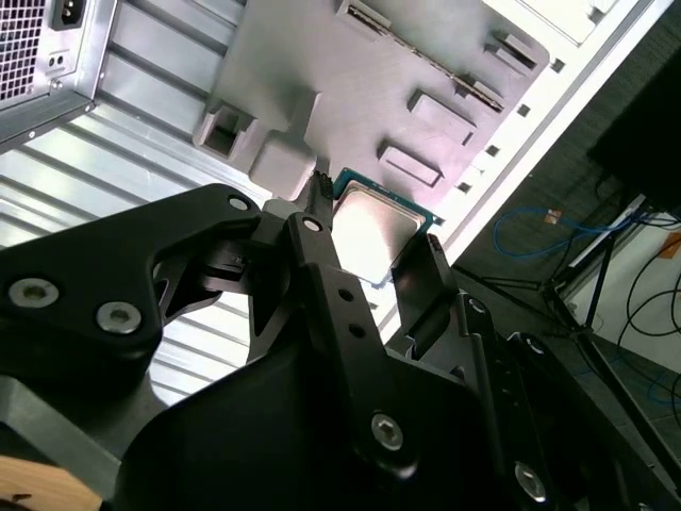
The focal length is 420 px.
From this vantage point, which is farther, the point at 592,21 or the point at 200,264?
the point at 592,21

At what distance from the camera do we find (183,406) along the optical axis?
6.2 centimetres

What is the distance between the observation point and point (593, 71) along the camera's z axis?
1.091 ft

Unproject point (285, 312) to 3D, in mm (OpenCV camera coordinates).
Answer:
(-12, 13, 96)

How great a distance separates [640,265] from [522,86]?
1.248 metres

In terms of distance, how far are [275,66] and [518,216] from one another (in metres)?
1.194

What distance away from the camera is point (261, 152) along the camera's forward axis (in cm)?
21.8

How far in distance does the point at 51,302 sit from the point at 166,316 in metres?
0.038

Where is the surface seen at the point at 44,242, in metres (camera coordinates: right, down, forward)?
(-0.050, -0.002, 0.070)

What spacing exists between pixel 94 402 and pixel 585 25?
38.8 centimetres

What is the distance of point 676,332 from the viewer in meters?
1.445

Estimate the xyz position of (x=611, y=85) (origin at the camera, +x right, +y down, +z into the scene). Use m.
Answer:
(0.731, -0.450, 1.119)

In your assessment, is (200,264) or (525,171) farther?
(525,171)

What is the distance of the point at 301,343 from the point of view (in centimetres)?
8.2

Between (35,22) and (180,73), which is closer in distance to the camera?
(35,22)

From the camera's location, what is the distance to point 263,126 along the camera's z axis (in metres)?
0.348

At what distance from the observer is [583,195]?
4.244 ft

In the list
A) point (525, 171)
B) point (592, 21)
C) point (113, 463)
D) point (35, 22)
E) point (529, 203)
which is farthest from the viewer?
point (529, 203)

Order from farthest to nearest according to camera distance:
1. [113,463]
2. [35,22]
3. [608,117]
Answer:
[608,117], [35,22], [113,463]

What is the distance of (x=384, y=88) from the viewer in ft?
1.088

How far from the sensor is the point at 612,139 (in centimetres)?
117.2

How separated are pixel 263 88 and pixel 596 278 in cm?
130.8

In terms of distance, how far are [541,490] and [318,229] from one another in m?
0.075
